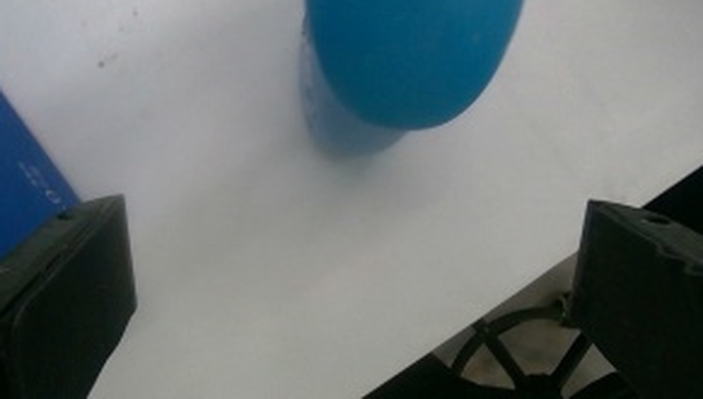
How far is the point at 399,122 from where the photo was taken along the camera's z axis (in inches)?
5.12

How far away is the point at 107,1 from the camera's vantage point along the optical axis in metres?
0.257

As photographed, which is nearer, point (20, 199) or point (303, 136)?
point (20, 199)

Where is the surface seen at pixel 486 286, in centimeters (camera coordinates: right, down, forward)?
(7.0, 4.6, 28.7)

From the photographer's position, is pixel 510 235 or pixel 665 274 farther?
pixel 510 235

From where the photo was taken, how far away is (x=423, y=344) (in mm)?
285

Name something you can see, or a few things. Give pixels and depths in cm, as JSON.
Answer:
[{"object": "bottle", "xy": [419, 20], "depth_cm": 10.8}]

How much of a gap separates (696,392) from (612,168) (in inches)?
9.38

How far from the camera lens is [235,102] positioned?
10.50 inches

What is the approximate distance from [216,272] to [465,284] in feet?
0.430

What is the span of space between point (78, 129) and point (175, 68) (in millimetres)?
59

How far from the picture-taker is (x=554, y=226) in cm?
28.9

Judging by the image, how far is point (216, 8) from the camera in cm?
26.3

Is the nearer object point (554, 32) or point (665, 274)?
point (665, 274)

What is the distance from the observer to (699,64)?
0.292 meters

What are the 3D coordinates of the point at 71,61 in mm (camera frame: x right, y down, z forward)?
(-145, -72, 256)

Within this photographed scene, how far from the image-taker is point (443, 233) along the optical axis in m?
0.283

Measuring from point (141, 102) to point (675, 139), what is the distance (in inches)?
11.08
